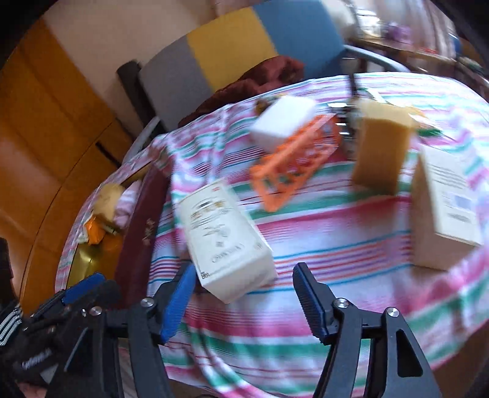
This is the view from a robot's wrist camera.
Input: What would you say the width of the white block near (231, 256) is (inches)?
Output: ~2.0 in.
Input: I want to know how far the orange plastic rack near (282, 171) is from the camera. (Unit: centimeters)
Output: ~22.0 cm.
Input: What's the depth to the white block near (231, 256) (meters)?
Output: ~0.123 m.
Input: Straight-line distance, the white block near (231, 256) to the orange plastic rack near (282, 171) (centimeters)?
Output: ~13.7 cm.
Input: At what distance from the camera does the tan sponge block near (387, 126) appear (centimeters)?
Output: ~11.3 cm.
